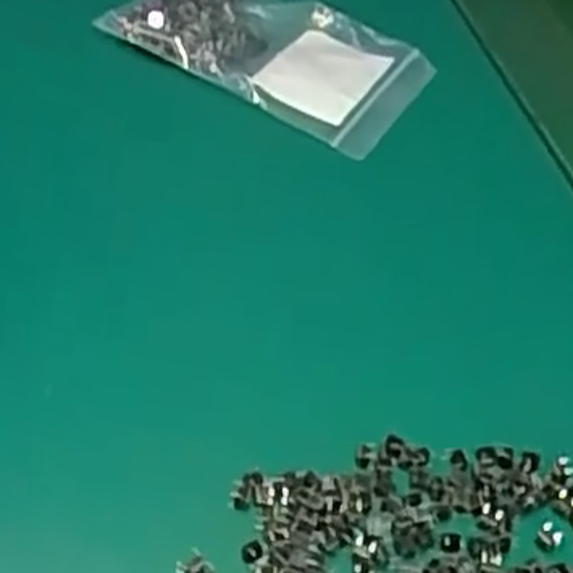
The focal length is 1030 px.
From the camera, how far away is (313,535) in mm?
326

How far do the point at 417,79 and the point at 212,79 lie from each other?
106 mm

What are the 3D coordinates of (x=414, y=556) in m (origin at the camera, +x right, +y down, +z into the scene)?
(0.041, 0.087, 0.331)

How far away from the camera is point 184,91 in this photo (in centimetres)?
52.2

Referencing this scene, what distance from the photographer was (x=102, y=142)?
0.590 metres

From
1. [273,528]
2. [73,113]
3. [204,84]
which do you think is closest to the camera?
[273,528]

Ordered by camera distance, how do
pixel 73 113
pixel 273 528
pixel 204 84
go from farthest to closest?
pixel 73 113, pixel 204 84, pixel 273 528

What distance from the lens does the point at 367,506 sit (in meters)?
0.338

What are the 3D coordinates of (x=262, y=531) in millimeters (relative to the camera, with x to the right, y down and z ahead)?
(-8, 78, 325)

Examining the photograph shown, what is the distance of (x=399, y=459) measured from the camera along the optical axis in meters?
0.356

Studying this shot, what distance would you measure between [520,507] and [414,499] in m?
0.036

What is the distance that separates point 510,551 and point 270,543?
0.261 ft

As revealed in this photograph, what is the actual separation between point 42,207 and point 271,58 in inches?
7.64

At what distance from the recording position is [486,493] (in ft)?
1.145

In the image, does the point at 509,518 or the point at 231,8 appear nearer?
the point at 509,518

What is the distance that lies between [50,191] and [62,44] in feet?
0.290

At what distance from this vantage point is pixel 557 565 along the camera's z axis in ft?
1.101

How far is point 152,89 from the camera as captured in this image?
1.761ft

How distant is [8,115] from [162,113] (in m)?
0.126

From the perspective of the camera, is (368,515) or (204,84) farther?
(204,84)

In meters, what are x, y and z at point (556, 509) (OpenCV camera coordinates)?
(0.091, 0.075, 0.352)

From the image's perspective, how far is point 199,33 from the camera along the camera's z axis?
52.2 cm

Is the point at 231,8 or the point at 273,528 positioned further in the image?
the point at 231,8
